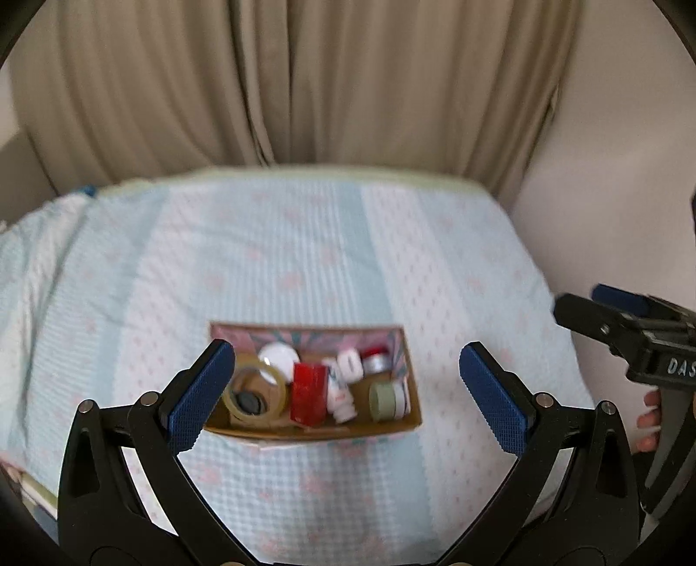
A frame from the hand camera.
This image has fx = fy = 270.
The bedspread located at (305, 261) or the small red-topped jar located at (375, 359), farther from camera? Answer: the bedspread
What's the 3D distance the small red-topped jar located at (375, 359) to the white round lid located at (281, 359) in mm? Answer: 151 mm
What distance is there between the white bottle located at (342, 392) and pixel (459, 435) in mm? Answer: 223 mm
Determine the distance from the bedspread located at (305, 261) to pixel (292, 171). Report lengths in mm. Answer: 357 mm
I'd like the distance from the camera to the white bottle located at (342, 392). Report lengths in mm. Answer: 378 mm
